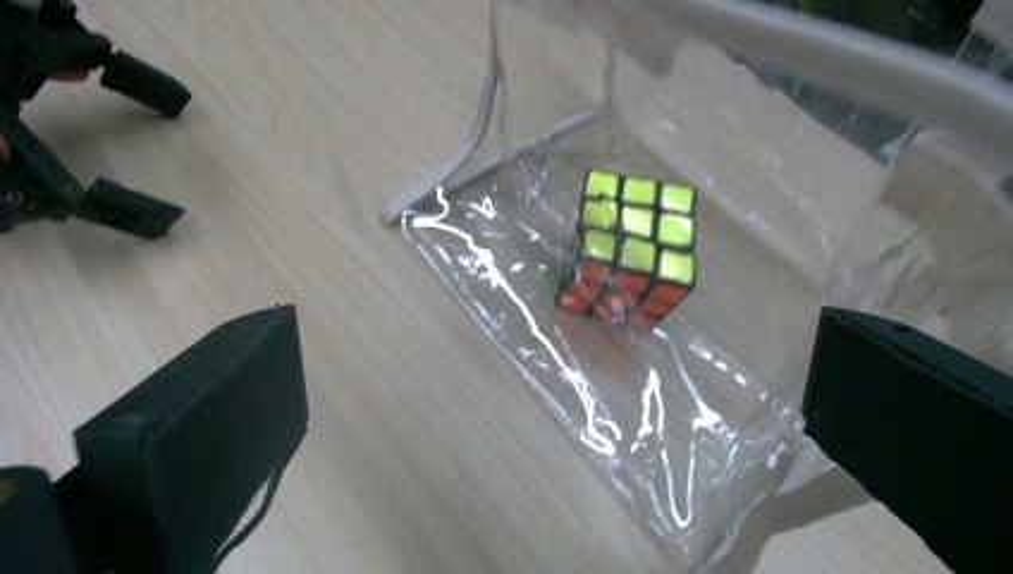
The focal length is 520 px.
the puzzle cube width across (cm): 6
